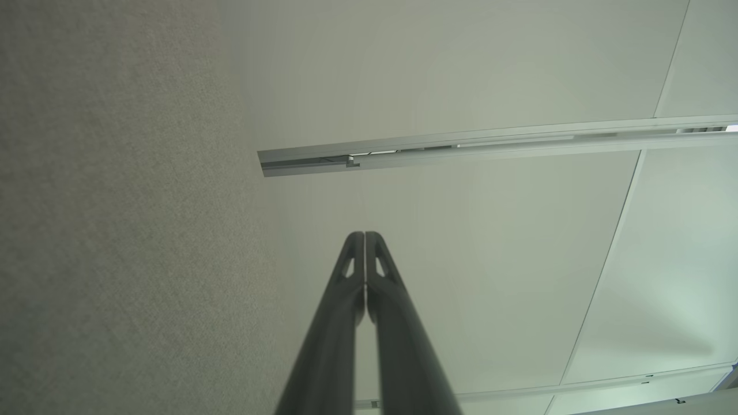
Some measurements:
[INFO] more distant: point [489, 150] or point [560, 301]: point [560, 301]
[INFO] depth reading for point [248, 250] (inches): 12.4
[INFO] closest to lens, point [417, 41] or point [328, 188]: point [417, 41]
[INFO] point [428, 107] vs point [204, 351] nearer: point [204, 351]
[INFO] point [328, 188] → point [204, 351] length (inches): 22.2
